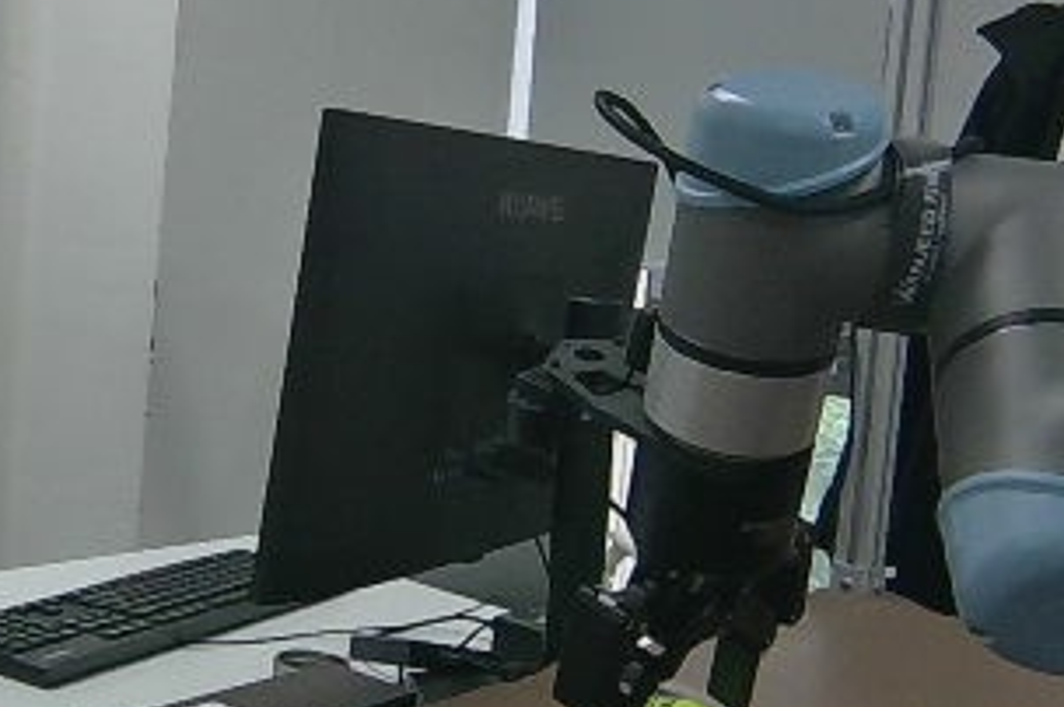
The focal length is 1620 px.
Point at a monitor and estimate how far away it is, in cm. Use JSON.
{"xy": [456, 239], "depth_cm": 111.6}
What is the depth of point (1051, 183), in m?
0.63
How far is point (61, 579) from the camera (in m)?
1.54
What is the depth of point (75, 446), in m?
2.42
